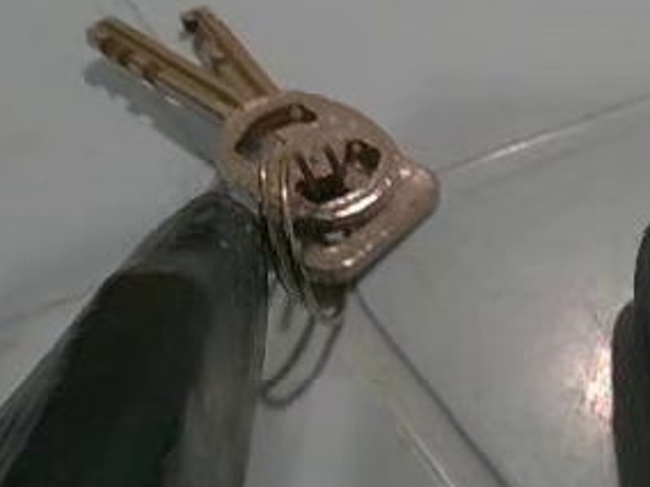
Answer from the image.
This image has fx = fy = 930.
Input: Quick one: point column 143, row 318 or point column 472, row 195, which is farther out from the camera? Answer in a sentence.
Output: The more distant is point column 472, row 195.
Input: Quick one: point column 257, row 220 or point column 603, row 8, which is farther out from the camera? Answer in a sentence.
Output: The more distant is point column 603, row 8.
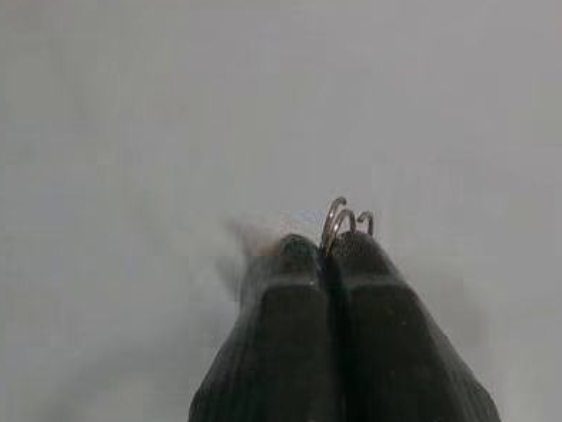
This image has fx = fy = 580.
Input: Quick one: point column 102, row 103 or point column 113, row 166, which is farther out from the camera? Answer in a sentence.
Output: The more distant is point column 102, row 103.
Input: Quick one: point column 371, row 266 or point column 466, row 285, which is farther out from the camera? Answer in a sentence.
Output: The more distant is point column 466, row 285.
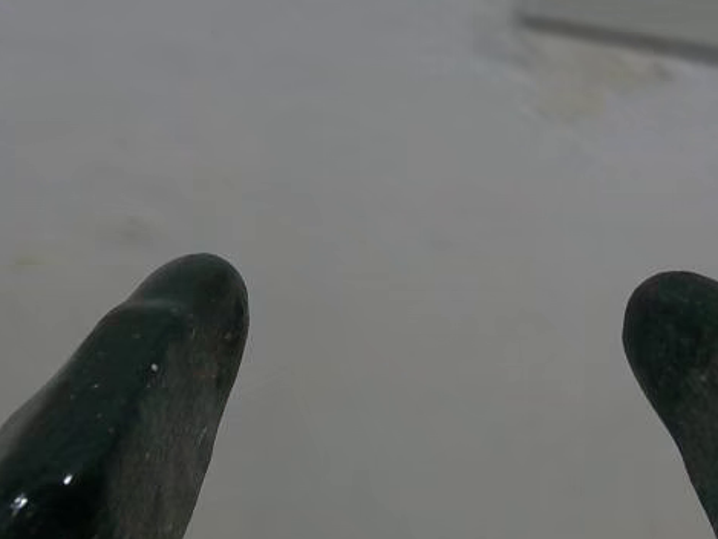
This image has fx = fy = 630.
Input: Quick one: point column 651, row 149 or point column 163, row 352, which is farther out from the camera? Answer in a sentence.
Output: The more distant is point column 651, row 149.
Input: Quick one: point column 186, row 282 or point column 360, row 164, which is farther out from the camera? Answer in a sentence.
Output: The more distant is point column 360, row 164.
